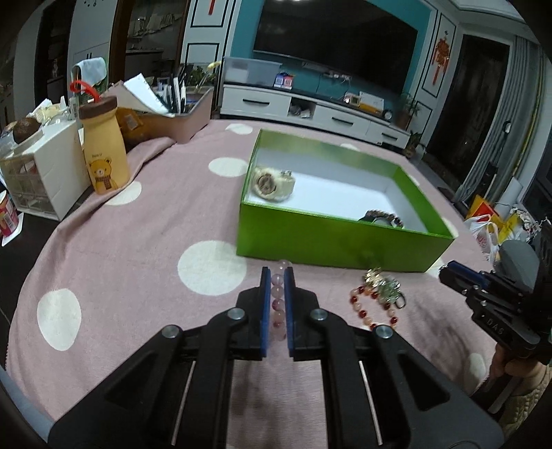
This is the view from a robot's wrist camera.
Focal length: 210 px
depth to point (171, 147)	378 millimetres
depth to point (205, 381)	41 millimetres
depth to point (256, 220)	188 millimetres
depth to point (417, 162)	2324 millimetres
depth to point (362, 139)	1957 millimetres
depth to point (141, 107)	284 millimetres
